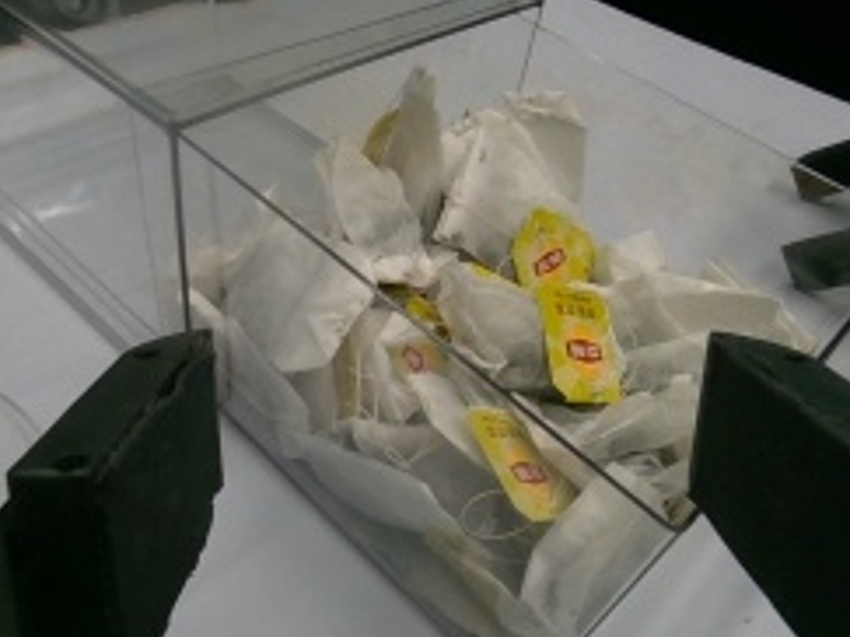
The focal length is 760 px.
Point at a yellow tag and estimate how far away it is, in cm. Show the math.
Position in the image: (540, 491)
Edges: (474, 408), (556, 513)
Size in pixels = √((556 - 474)² + (513 - 408)²) = 133 px
Real size ≈ 3.2 cm
Depth = focal length × real size / size in pixels = 760 × 3.2 / 133 = 18.3 cm
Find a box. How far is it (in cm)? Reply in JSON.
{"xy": [274, 127], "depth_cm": 20.9}
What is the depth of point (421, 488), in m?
0.184
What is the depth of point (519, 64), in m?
0.272
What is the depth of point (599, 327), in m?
0.212
